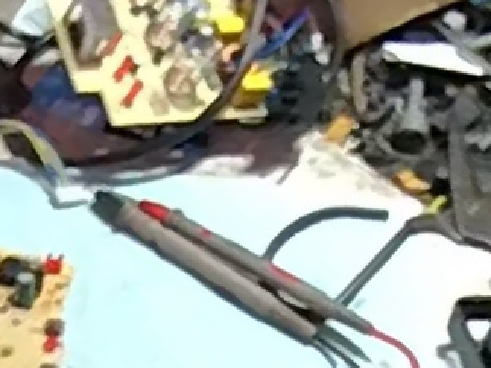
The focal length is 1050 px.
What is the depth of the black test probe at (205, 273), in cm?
50.0
